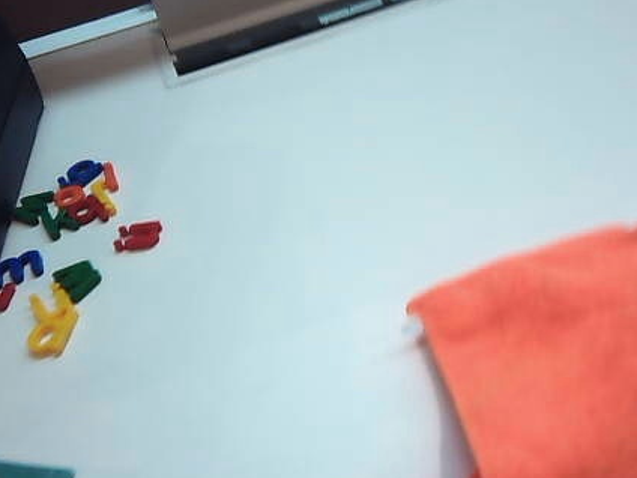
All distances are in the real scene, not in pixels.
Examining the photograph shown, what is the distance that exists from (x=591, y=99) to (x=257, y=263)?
0.26 metres

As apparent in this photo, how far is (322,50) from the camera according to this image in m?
0.61

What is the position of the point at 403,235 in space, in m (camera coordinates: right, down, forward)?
(0.052, -0.002, 0.418)

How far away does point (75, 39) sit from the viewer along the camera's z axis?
71.2cm

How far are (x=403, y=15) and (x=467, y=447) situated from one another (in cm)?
44.5

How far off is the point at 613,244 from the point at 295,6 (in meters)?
0.45

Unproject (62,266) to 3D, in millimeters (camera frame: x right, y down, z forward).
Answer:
(-169, 19, 458)

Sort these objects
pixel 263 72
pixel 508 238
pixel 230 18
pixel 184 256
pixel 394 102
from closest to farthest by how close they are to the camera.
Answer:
pixel 508 238
pixel 184 256
pixel 394 102
pixel 263 72
pixel 230 18

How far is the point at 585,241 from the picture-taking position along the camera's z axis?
362 millimetres

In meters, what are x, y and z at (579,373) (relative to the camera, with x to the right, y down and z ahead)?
(0.108, 0.056, 0.278)

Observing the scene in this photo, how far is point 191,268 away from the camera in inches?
17.04

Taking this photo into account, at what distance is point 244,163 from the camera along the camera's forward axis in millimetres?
508

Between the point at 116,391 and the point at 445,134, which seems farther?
the point at 445,134

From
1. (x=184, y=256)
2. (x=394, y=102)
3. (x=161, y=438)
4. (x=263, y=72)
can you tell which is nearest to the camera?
(x=161, y=438)

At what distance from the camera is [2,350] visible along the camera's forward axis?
41.0 cm

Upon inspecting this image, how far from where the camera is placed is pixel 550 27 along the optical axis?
56.6 cm

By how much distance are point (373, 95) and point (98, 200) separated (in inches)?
8.82

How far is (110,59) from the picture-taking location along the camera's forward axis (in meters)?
0.68

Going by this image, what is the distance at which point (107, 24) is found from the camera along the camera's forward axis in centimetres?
71.3

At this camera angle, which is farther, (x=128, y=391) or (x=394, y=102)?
(x=394, y=102)

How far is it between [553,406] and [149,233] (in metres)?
0.29

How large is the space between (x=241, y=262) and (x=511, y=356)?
0.18 meters
